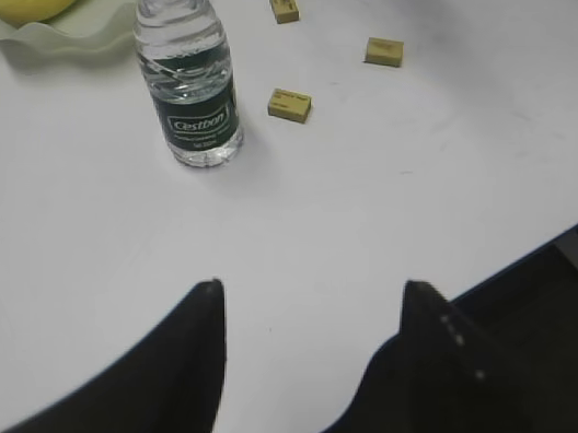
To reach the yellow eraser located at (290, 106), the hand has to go left.
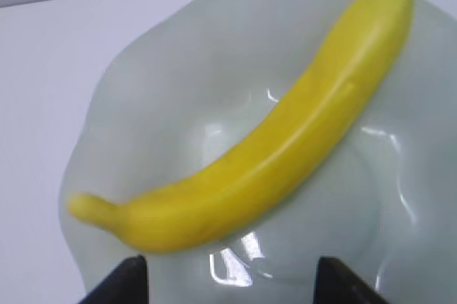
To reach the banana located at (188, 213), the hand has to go left.
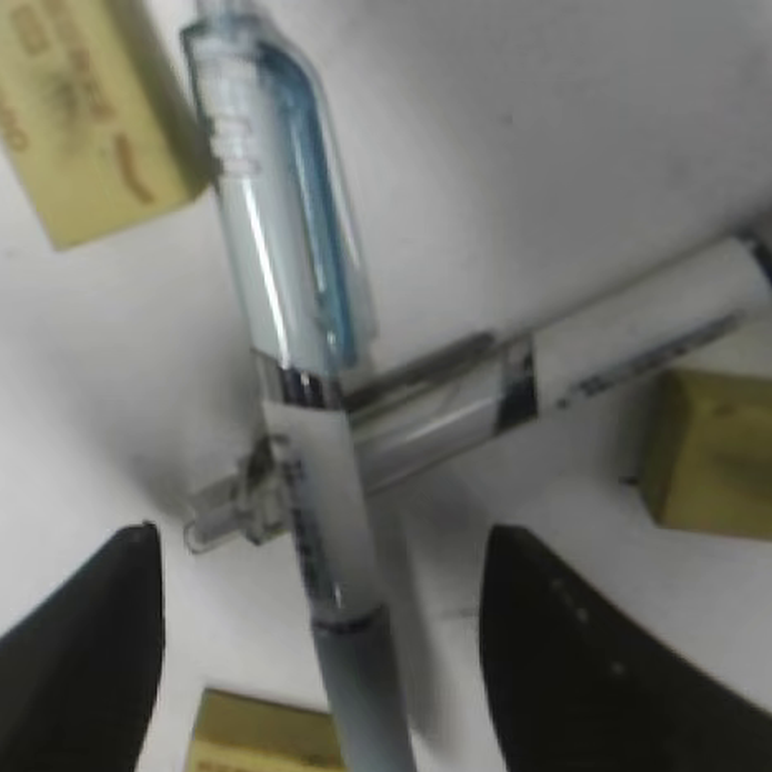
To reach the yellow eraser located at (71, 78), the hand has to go left.
